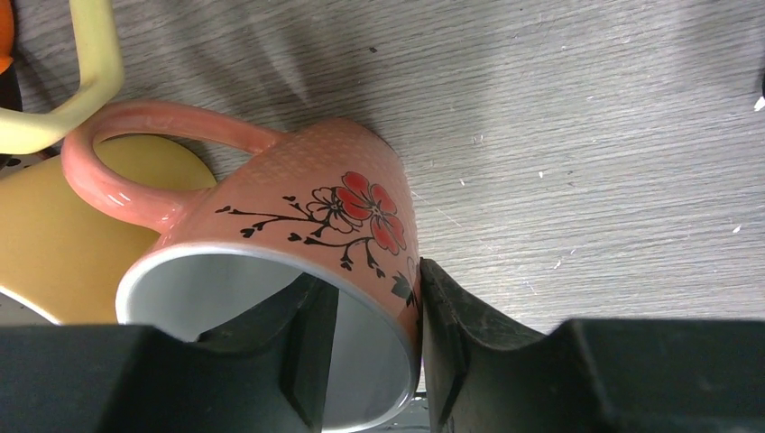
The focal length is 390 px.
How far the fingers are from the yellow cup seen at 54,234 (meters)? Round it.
0.10 m

